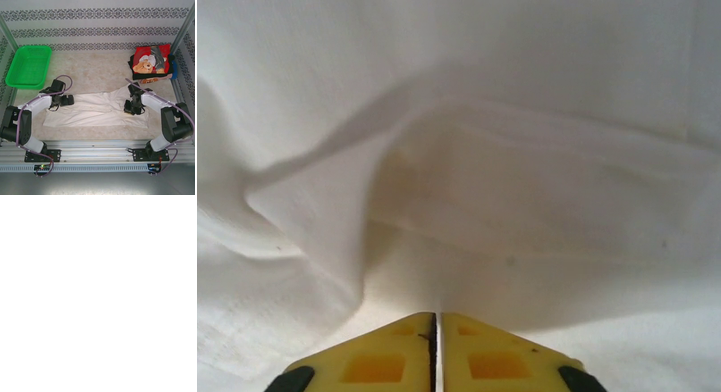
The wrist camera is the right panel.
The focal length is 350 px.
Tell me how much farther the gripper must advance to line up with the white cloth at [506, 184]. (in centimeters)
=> 0.8
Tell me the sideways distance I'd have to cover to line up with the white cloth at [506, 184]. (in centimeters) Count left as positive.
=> -1.6
